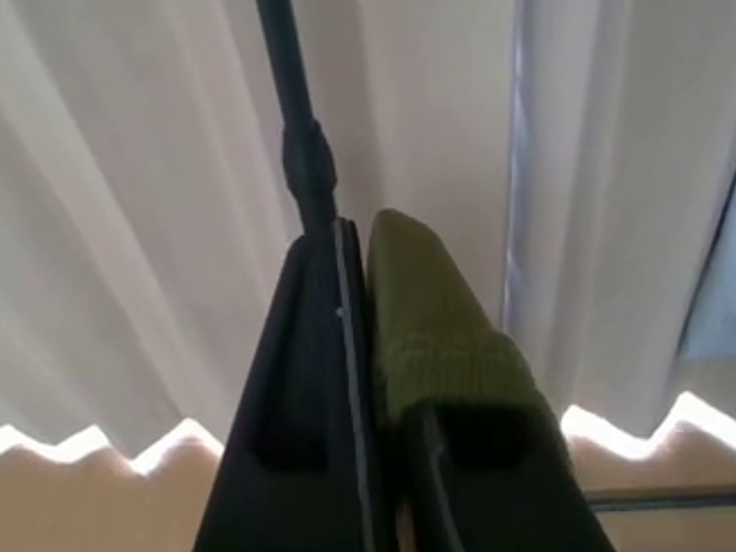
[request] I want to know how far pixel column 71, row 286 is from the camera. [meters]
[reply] I'd estimate 0.95 m.
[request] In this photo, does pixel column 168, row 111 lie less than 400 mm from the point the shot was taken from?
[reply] No.
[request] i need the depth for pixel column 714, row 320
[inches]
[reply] 36 in or so.
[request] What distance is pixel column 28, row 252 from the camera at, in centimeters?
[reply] Around 89 cm.
